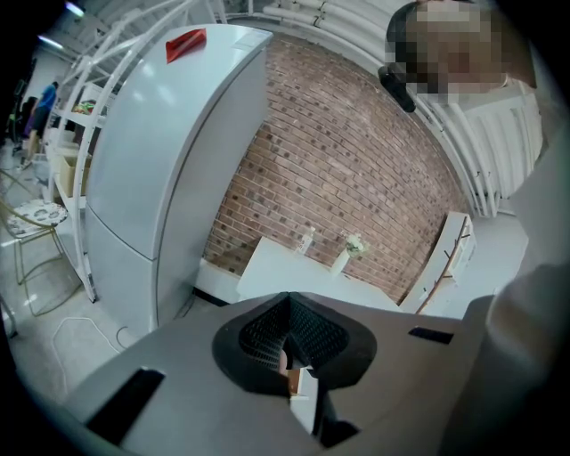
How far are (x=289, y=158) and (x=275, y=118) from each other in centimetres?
31.3

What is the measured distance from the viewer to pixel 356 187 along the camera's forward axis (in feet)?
2.988

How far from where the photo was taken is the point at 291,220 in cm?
92.5

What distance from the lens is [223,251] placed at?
3.055ft

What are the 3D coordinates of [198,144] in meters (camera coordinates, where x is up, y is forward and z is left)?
(0.244, 0.326, 0.266)

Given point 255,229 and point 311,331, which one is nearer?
point 311,331

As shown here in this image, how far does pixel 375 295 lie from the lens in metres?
0.876

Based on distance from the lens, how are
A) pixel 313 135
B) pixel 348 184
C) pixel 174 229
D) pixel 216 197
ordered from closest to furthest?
pixel 174 229, pixel 216 197, pixel 313 135, pixel 348 184

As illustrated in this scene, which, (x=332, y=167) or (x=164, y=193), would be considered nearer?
(x=164, y=193)

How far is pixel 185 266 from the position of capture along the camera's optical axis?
2.087 ft

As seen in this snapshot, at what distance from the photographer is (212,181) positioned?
0.552 m

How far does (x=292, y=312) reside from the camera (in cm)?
9.6

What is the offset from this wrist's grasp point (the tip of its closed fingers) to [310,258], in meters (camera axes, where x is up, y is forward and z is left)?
(-0.196, 0.884, -0.171)

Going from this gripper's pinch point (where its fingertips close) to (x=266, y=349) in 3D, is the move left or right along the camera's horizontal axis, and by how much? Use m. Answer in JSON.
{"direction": "left", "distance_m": 0.022}

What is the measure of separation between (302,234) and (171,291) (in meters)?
0.872

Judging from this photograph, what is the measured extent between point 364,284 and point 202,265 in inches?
52.61

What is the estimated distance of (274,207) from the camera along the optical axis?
89.7 centimetres

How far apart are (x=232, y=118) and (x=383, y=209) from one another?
46.21 inches

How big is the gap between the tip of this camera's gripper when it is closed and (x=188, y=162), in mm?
444

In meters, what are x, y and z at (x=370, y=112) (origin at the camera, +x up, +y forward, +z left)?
(0.920, 0.790, -0.683)

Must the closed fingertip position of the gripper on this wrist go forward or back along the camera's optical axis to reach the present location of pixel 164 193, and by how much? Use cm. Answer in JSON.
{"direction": "forward", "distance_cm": 17.6}

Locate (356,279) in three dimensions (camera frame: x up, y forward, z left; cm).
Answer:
(-46.9, 105.9, -61.3)

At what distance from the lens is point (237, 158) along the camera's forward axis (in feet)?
2.271

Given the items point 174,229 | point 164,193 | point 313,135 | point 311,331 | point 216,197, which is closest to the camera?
point 311,331

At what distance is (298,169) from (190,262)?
0.896 meters

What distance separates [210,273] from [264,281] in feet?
2.265

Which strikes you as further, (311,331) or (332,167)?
(332,167)
